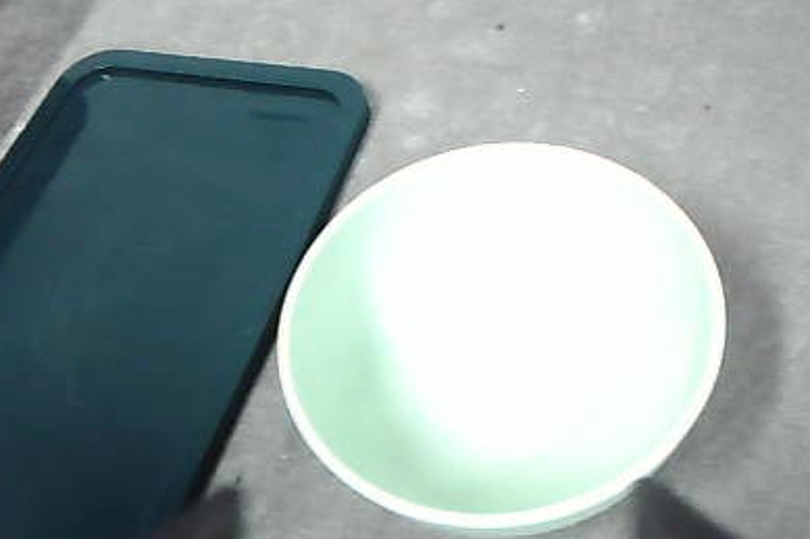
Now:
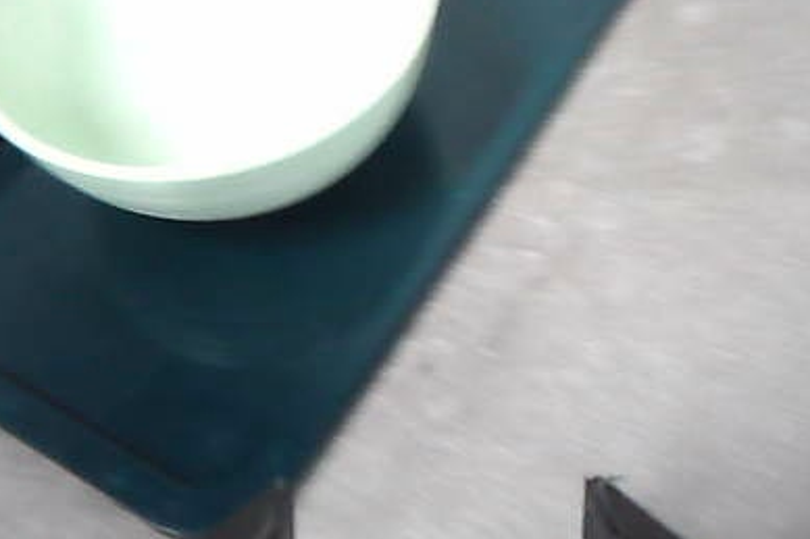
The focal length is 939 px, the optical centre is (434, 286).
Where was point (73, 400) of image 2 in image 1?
out of view
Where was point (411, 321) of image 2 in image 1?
[221, 446]
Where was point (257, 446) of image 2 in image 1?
out of view
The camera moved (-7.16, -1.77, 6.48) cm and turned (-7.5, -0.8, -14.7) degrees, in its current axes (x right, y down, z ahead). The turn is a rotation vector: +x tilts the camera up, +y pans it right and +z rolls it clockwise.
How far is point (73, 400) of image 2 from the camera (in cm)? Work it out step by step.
Match in image 1: out of view, so can't triangulate
Depth by eye ~ 27.0 cm
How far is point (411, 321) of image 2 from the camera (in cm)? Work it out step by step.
Match in image 1: (221, 446)
Lens distortion: small
Corrected for the turn = (221, 446) rotated by (7.5, 0.8, 14.7) degrees = (219, 266)
Parallax in x = 219 - 411 = -192 px
Pixels from centre = 219 - 434 = -215 px
Depth = (focal length * move right - pixels from centre * move ahead) / parallax = (939 * (-7.16) - (-215) * 6.48) / (-192) = (-6723.24 - (-1393.2)) / (-192) = -5330.04 / (-192) = 27.8 cm
